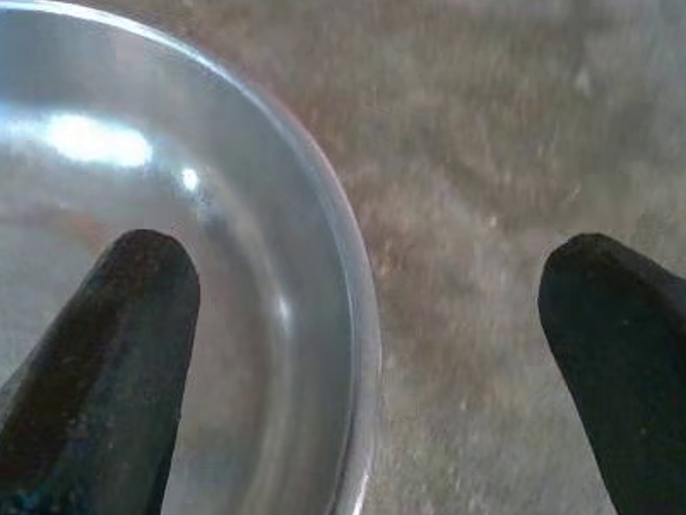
From where this photo was taken, how far away is the point at x=0, y=396?
=> Approximately 6.7 cm.
Check if the point at x=271, y=35 is closer to camera than the point at x=584, y=298. Yes or no?
=> No
What's the distance from my viewpoint to the point at x=36, y=242?
=> 15.3 cm or so.
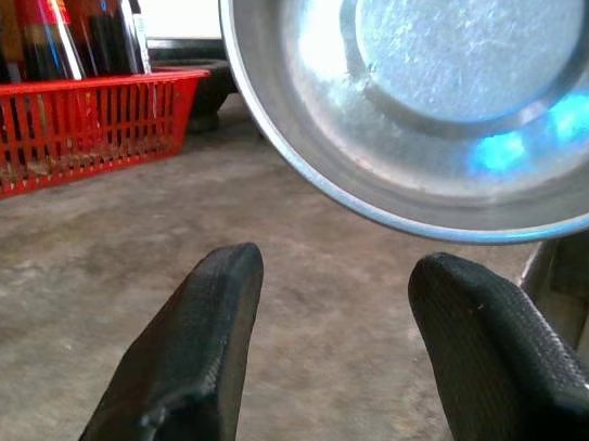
From where this photo was taken, how far away is the point at x=572, y=87?
=> Approximately 14.5 cm.
Check if the point at x=370, y=385 is closer to camera than the point at x=230, y=412. Yes or no?
=> No
What's the distance from my viewpoint to the point at x=232, y=9?
=> 15.5 cm or so.
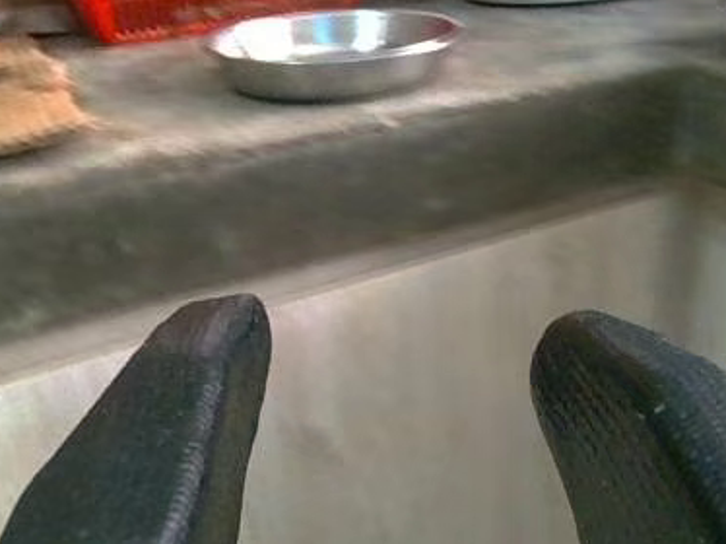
From where this photo was taken, how far away is the point at x=156, y=272?
=> Approximately 38.4 cm.
Check if the point at x=490, y=16 is closer to camera than the point at x=472, y=438. Yes or no?
=> No
What's the distance from my viewpoint to the point at x=608, y=121?
=> 46.2 cm or so.
